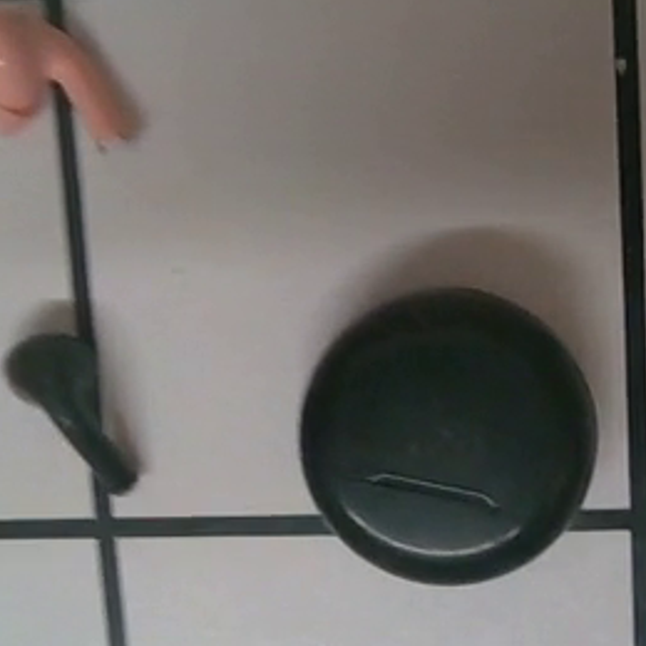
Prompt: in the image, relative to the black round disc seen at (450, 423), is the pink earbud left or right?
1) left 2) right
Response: 1

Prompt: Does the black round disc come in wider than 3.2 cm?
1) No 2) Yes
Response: 2

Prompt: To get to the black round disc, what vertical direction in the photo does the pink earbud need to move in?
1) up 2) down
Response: 2

